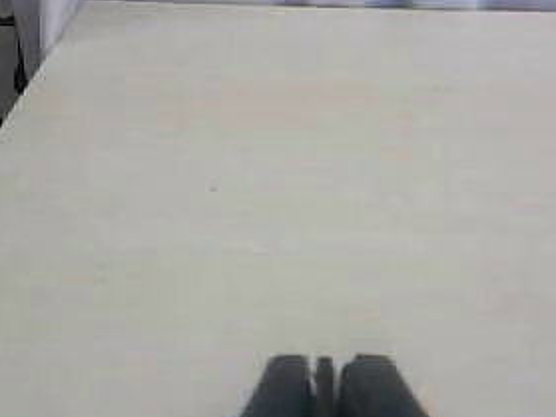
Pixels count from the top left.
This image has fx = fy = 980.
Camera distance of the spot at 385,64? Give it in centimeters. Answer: Its depth is about 61.6 centimeters.
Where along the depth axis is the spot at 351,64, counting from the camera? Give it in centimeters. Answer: The spot at 351,64 sits about 61.8 centimeters away.
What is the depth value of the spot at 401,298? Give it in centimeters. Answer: The spot at 401,298 sits about 42.6 centimeters away.
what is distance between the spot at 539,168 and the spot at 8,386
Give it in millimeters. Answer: 281 millimeters or so.
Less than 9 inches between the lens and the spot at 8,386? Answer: No
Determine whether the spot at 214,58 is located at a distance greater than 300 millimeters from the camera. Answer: Yes
